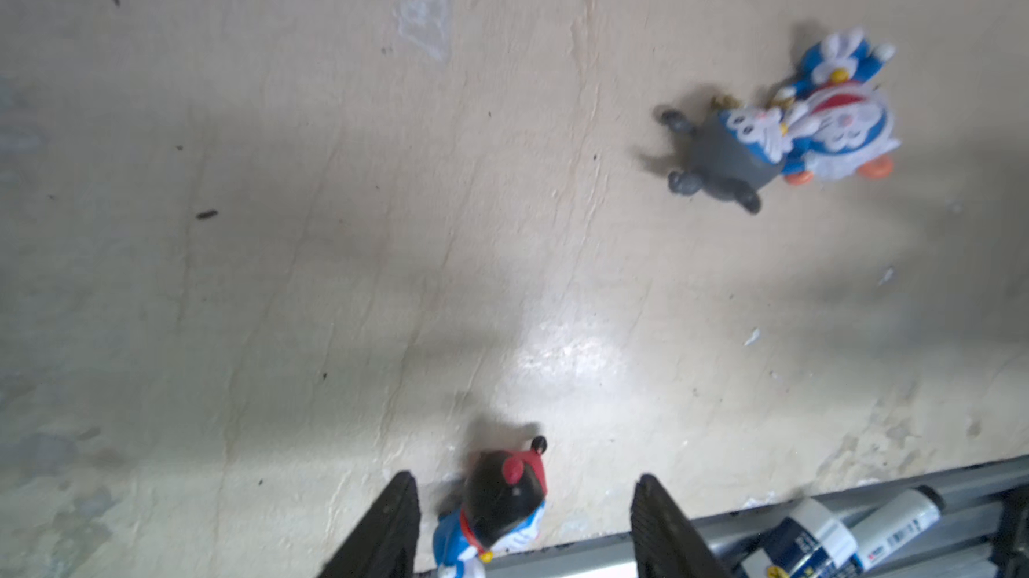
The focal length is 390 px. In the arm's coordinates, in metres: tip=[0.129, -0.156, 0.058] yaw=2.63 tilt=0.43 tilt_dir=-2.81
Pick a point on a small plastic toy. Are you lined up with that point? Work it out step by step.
Small plastic toy: at (495, 523)
Spot straight below the gripper: (490, 405)
Error right in the image ≈ -0.004 m
Error up in the image ≈ -0.023 m
Image right, in the arm's axes = (cos(yaw), sin(yaw)) = (cos(2.63), sin(2.63)) = (-0.872, 0.490)
Image up, in the arm's axes = (-sin(yaw), cos(yaw)) = (-0.490, -0.872)
Move = error right × image right + error up × image up = -0.004 × (-0.872, 0.490) + (-0.023) × (-0.490, -0.872) = (0.015, 0.018) m
Target = tip + move = (0.129, -0.156) + (0.015, 0.018) = (0.144, -0.138) m
Length of the move = √(0.015² + 0.018²) = 0.023 m
Lined up (within 0.02 m)? 0.023 ≥ 0.02, so no
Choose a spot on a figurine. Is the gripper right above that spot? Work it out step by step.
Figurine: at (851, 142)
Spot straight below the gripper: (490, 405)
Error right in the image ≈ 0.122 m
Error up in the image ≈ 0.088 m
Image right, in the arm's axes = (cos(yaw), sin(yaw)) = (cos(2.63), sin(2.63)) = (-0.872, 0.490)
Image up, in the arm's axes = (-sin(yaw), cos(yaw)) = (-0.490, -0.872)
Move = error right × image right + error up × image up = 0.122 × (-0.872, 0.490) + 0.088 × (-0.490, -0.872) = (-0.150, -0.017) m
Target = tip + move = (0.129, -0.156) + (-0.150, -0.017) = (-0.021, -0.173) m
Length of the move = √((-0.150)² + (-0.017)²) = 0.151 m
Lined up (within 0.02 m)? 0.151 ≥ 0.02, so no
